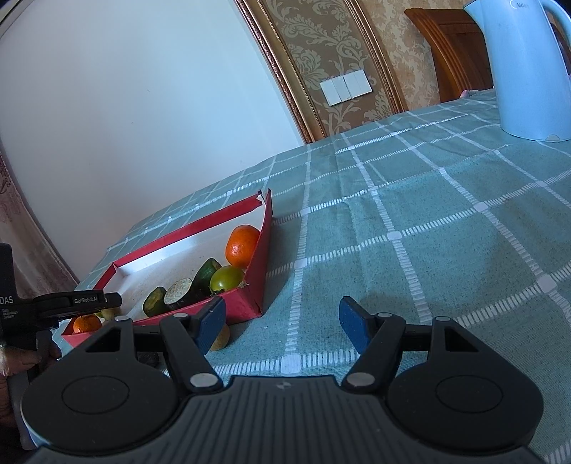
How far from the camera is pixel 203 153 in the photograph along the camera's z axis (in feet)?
2.984

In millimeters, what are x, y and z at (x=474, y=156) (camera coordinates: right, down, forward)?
(248, -107, 270)

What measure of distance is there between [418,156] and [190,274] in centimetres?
35.5

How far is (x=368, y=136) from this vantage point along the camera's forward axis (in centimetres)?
50.8

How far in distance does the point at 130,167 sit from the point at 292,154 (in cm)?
66.5

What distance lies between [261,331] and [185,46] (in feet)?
3.233

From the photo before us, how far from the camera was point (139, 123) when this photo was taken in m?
0.821

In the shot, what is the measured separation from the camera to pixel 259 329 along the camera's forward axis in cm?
19.7

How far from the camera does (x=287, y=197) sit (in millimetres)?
403

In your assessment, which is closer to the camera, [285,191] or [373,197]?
[373,197]

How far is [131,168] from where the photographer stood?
2.904 feet

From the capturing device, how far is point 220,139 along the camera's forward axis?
2.945ft

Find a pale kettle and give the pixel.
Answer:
(525, 68)

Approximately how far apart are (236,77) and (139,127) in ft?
1.311

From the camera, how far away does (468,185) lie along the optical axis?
0.230 meters

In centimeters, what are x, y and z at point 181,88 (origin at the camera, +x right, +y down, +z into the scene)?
(-36.2, -53.4, 79.7)

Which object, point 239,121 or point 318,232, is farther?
point 239,121

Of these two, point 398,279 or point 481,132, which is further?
point 481,132
